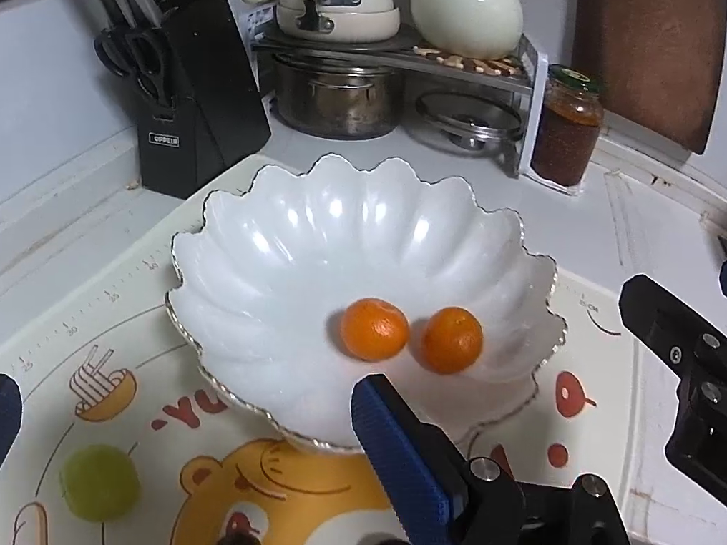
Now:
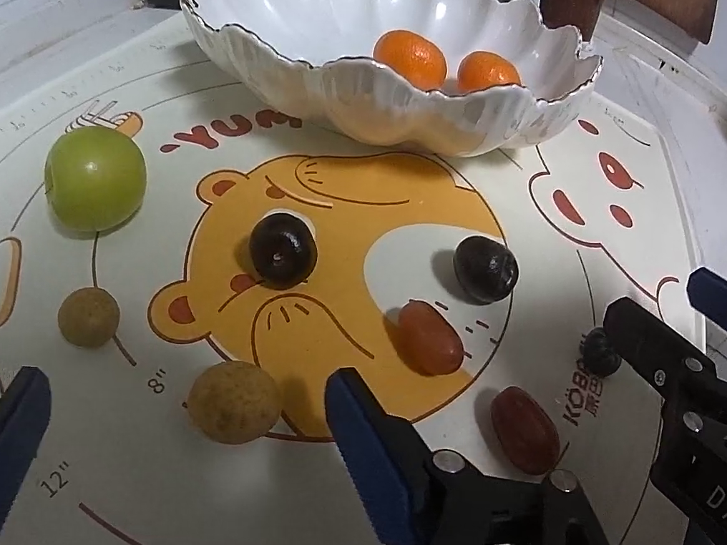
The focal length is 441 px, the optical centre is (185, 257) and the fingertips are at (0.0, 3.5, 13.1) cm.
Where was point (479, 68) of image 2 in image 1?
[444, 333]
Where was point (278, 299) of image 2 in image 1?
out of view
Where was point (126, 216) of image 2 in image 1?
[124, 511]
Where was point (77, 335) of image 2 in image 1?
out of view
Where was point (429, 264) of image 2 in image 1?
out of view
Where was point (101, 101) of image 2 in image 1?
[100, 348]
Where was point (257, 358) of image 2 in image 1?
out of view
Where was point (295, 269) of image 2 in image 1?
out of view
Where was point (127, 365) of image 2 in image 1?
out of view
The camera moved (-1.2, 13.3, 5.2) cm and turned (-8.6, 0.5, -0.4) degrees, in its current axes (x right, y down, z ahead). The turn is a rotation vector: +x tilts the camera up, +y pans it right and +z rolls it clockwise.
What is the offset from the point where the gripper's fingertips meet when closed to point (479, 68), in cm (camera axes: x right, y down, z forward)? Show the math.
In image 1: (444, 333)
Lens distortion: too large to triangulate
Estimated depth ≈ 20.9 cm
Right of the camera ≈ 18.2 cm
Down from the camera ≈ -11.7 cm
From the fingertips = (right, down, depth) - fingertips = (18.2, -11.7, 20.9) - (0.0, 3.5, 13.1) = (18.2, -15.2, 7.8) cm
Is that point where the fingertips would close? no
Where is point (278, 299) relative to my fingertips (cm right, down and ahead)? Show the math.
In image 1: out of view, so can't triangulate
Estimated depth ≈ 16.9 cm
Right of the camera = (x - centre x) · depth / focal length = (278 - 185) · 16.9 / 441 = 3.6 cm
Down from the camera = (y - centre y) · depth / focal length = (299 - 257) · 16.9 / 441 = 1.6 cm
From the fingertips = (right, down, depth) - fingertips = (3.6, 1.6, 16.9) - (0.0, 3.5, 13.1) = (3.6, -1.9, 3.8) cm
Is that point where the fingertips would close? no
